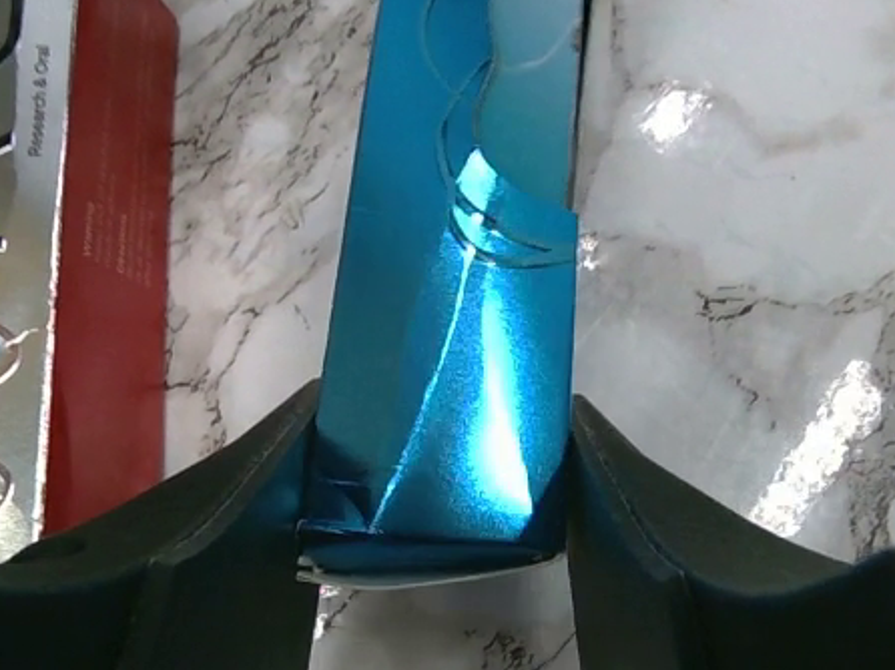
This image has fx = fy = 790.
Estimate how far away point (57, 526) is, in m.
0.14
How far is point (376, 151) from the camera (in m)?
0.13
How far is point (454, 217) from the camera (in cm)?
13.0
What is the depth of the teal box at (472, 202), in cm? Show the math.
True size ≈ 3.7 cm
Endpoints: (351, 194), (570, 209)
Size in pixels = sqrt((570 - 351)^2 + (209 - 194)^2) = 220 px
Distance = focal length * true size / size in pixels = 790 * 3.7 / 220 = 13.3 cm
